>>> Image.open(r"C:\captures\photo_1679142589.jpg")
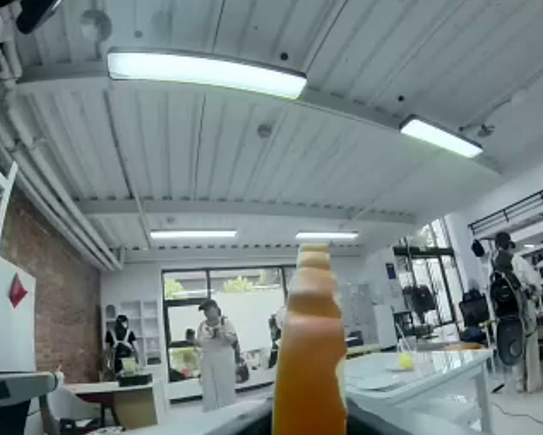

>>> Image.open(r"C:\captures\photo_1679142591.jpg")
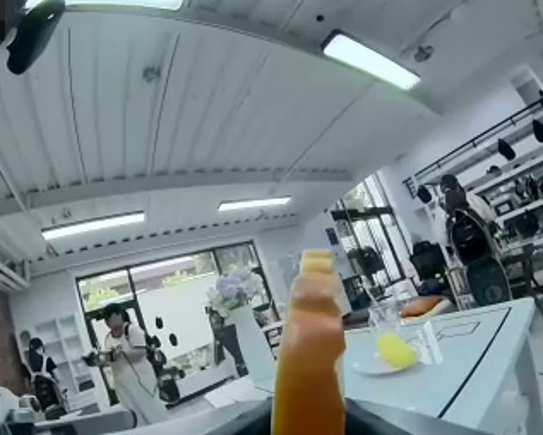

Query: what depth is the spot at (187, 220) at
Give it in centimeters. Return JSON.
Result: {"answer_cm": 451}
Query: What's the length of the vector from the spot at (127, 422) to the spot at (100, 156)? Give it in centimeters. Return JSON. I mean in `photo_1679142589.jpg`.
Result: {"answer_cm": 258}
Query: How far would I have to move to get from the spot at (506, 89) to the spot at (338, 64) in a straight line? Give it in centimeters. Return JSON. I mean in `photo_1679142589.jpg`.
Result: {"answer_cm": 183}
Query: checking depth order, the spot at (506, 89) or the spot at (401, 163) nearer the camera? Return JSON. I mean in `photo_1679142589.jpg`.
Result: {"answer": "spot at (506, 89)"}
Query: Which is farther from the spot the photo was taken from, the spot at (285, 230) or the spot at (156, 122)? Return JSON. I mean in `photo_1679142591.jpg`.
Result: {"answer": "spot at (285, 230)"}
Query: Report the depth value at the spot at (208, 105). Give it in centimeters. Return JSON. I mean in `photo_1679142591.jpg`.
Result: {"answer_cm": 245}
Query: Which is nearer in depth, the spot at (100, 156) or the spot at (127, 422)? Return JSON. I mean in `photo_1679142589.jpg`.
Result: {"answer": "spot at (127, 422)"}
